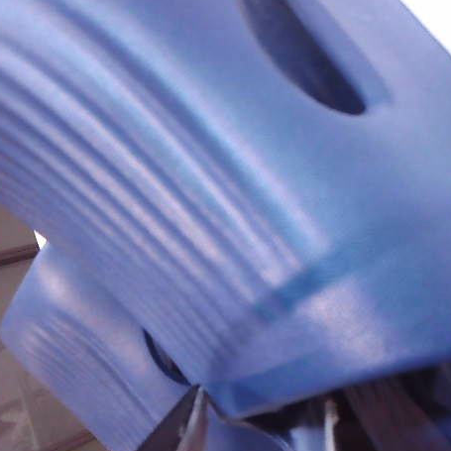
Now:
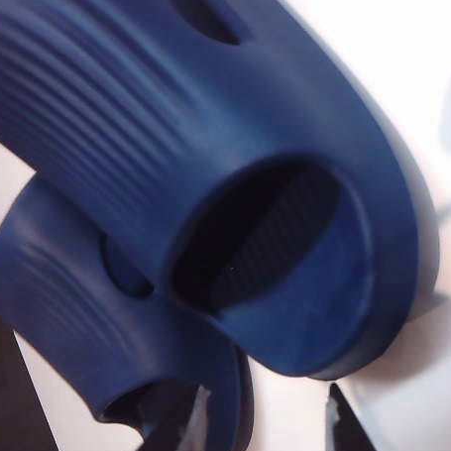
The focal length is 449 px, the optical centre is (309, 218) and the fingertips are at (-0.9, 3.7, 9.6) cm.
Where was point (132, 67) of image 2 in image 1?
[188, 164]
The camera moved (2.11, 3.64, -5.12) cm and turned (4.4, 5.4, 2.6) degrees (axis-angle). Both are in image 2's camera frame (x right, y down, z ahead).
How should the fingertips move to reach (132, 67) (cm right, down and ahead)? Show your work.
Same point in image 1: (188, 164)
Lens distortion: small
Without the rotation = (188, 164) rotated by (-4.4, -5.4, -2.6) degrees = (141, 204)
Disparity in y = 204 − 67 = 137 px
Pixels from centre = 204 − 218 = -14 px
Depth = (focal length × move down − pixels from centre × move ahead) / disparity = (449 × 3.64 − (-14) × (-5.12)) / 137 = (1634.36 − 71.68) / 137 = 1562.68 / 137 = 11.4 cm
Right of the camera = (x − centre x) × depth / focal length = (132 − 309) × 11.4 / 449 = -4.5 cm
Down from the camera = (y − centre y) × depth / focal length = (67 − 218) × 11.4 / 449 = -3.8 cm
Offset = (right, down, depth) − fingertips = (-4.5, -3.8, 11.4) − (-0.9, 3.7, 9.6) = (-3.6, -7.5, 1.8) cm
Would closing now pinch that exact spot? no
